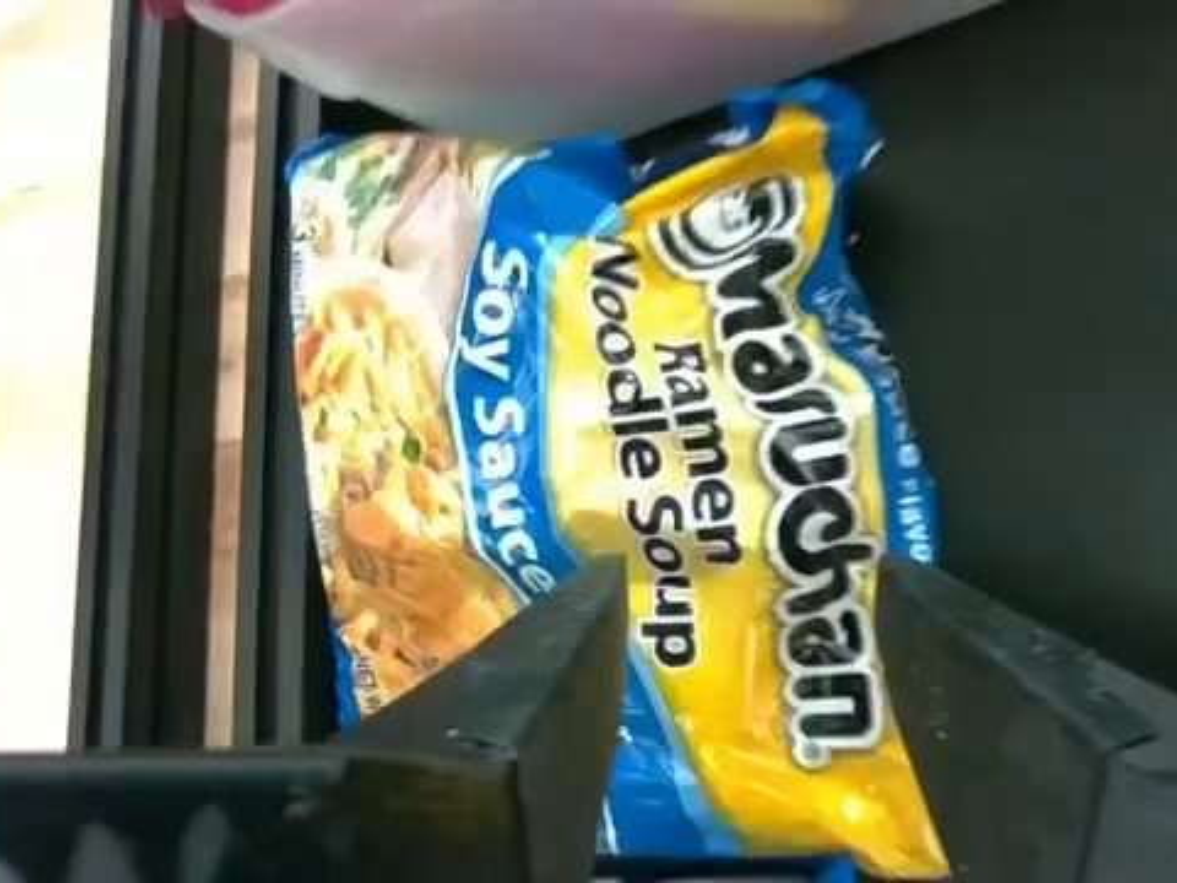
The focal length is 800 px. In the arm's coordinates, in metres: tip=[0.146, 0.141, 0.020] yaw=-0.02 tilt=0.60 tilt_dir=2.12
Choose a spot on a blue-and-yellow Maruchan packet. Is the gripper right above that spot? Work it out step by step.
Blue-and-yellow Maruchan packet: pixel (624, 420)
Going straight down, the gripper lands at: (759, 586)
Offset right in the image ≈ -0.017 m
Offset up in the image ≈ 0.024 m
Image right, in the arm's axes = (cos(yaw), sin(yaw)) = (cos(-0.02), sin(-0.02)) = (1.000, -0.020)
Image up, in the arm's axes = (-sin(yaw), cos(yaw)) = (0.020, 1.000)
Move = offset right · image right + offset up · image up = -0.017 · (1.000, -0.020) + 0.024 · (0.020, 1.000) = (-0.017, 0.024) m
New position = tip + move = (0.146, 0.141) + (-0.017, 0.024) = (0.129, 0.165) m
Distance to move = √((-0.017)² + 0.024²) = 0.029 m
Lined up (within 0.02 m)? 0.029 ≥ 0.02, so no
